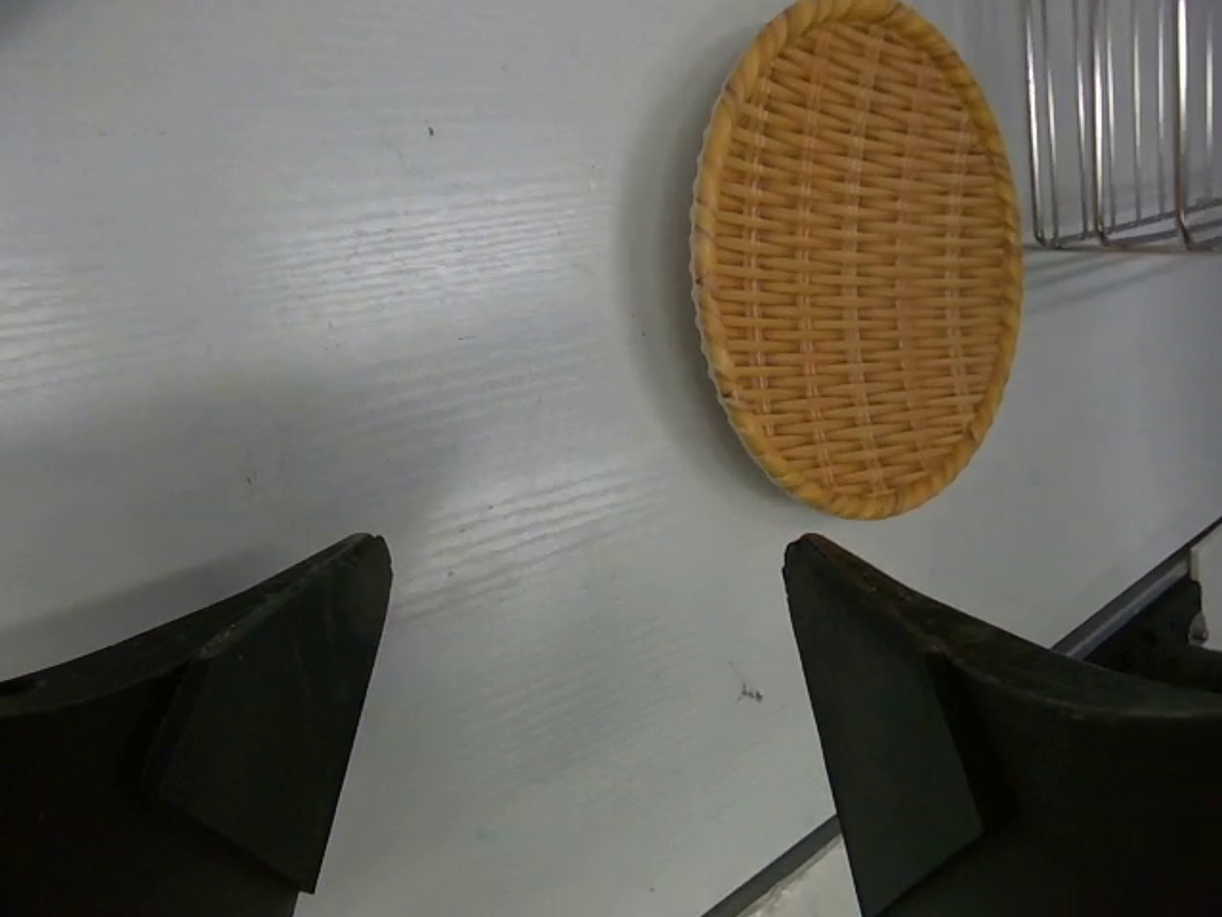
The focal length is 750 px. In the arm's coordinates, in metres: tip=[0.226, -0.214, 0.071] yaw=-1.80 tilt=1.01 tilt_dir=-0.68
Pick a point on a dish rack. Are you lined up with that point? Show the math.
Dish rack: at (1121, 71)
Spot straight below the gripper: (469, 528)
Gap right in the image ≈ 0.372 m
Gap up in the image ≈ 0.223 m
Image right, in the arm's axes = (cos(yaw), sin(yaw)) = (cos(-1.80), sin(-1.80)) = (-0.227, -0.974)
Image up, in the arm's axes = (-sin(yaw), cos(yaw)) = (0.974, -0.227)
Move = gap right * image right + gap up * image up = 0.372 * (-0.227, -0.974) + 0.223 * (0.974, -0.227) = (0.133, -0.413) m
Target = tip + move = (0.226, -0.214) + (0.133, -0.413) = (0.359, -0.627) m
Distance to move = sqrt(0.133^2 + (-0.413)^2) = 0.434 m
Lined up (within 0.02 m)? 0.434 >= 0.02, so no
